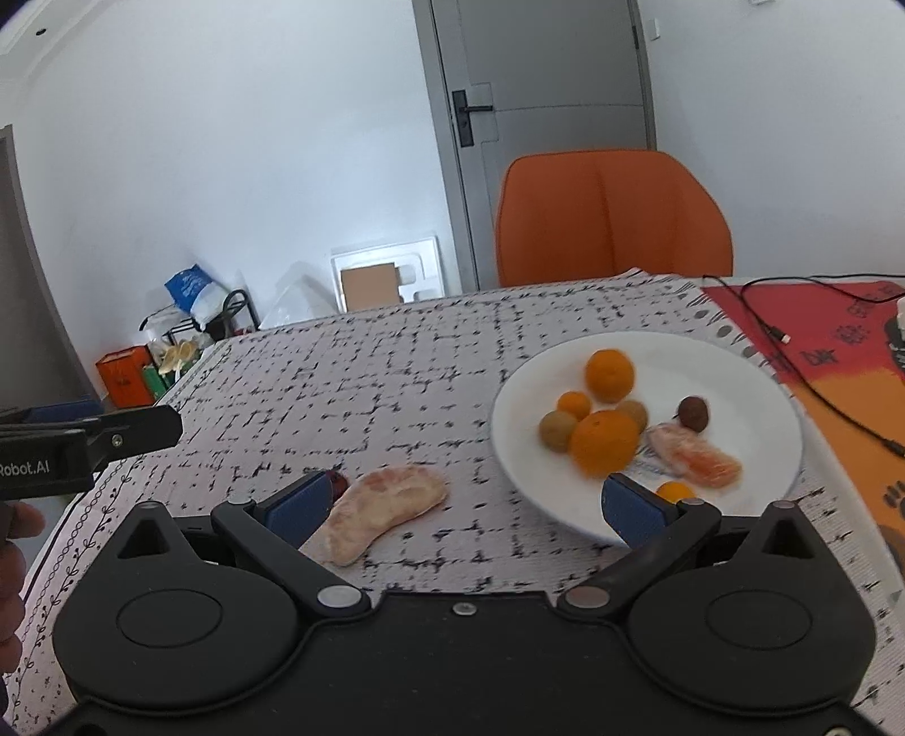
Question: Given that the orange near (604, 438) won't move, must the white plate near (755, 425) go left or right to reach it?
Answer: left

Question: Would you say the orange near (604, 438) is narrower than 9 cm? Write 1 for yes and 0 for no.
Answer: 1

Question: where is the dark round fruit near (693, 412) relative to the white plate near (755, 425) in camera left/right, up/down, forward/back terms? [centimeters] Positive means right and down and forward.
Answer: (-4.3, -0.9, +2.0)

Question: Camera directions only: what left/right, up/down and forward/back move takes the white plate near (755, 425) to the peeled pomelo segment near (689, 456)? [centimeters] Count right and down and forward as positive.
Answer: (-6.2, +1.4, -1.0)

